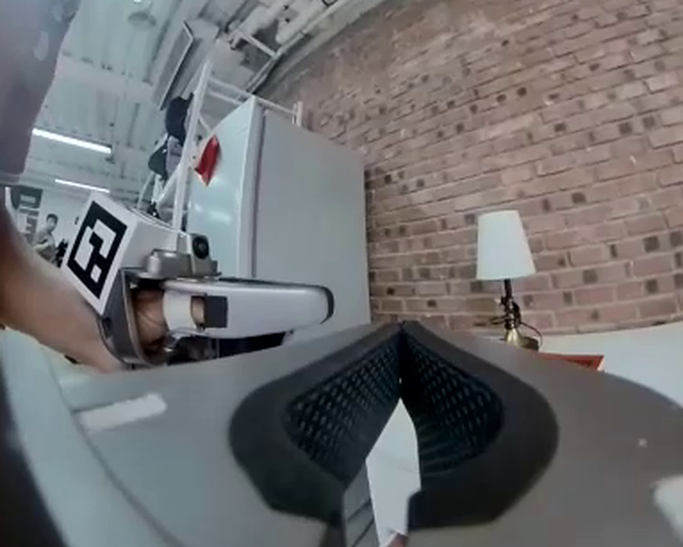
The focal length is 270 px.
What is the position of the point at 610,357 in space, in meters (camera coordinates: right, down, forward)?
(0.576, 0.239, 0.435)

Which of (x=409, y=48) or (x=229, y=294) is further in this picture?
(x=409, y=48)

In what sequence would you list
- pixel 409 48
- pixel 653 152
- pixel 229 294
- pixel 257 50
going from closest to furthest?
pixel 229 294, pixel 653 152, pixel 409 48, pixel 257 50

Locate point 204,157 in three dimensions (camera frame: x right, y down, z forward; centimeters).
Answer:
(-50.9, -38.1, 88.8)

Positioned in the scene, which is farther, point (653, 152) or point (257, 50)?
point (257, 50)

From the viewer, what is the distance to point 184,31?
144.4 cm

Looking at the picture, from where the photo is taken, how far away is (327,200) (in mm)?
960

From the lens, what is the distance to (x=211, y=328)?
0.167 metres

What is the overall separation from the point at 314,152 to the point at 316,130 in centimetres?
71.4

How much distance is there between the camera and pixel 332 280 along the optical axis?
3.213ft

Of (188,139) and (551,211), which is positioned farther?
(188,139)

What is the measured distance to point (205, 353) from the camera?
200 millimetres

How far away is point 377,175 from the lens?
1.152 m

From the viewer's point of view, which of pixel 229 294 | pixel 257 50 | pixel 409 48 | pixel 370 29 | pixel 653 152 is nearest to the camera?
pixel 229 294

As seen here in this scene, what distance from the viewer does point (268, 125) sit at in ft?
2.511

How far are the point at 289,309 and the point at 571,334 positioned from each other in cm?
86.0

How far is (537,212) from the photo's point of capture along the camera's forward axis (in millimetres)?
678

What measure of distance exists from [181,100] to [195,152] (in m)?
0.271

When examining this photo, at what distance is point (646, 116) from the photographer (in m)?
0.369

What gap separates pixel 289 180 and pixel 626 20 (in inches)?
51.44

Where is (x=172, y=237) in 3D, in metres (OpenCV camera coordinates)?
(-0.136, -0.022, 0.208)

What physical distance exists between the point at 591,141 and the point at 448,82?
2.027ft

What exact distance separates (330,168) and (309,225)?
249 millimetres
